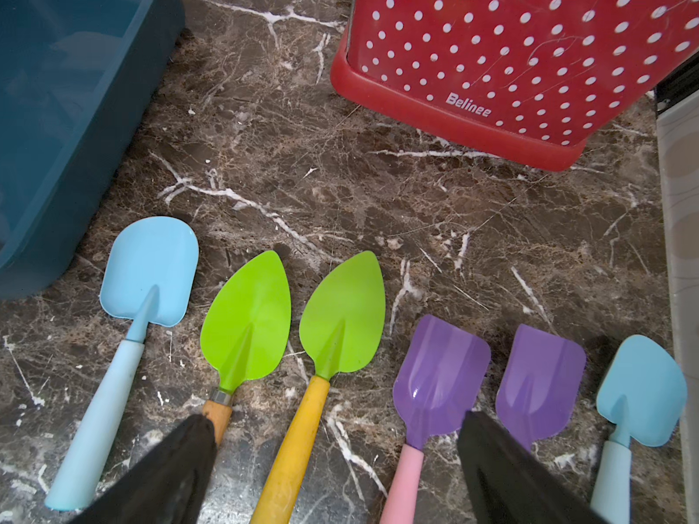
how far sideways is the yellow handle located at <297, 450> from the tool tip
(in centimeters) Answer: Left: 3.1 cm.
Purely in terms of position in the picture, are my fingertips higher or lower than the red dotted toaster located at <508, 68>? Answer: Lower.
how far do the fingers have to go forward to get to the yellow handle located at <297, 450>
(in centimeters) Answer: Around 7.3 cm.
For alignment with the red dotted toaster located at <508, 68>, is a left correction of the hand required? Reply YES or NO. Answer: NO.
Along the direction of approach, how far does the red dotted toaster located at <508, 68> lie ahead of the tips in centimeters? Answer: Around 21.9 cm.
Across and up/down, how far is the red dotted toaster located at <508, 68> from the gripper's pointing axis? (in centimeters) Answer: Right: 13.8 cm, then up: 11.2 cm.
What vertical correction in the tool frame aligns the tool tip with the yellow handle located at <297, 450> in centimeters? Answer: Down: 12.6 cm.
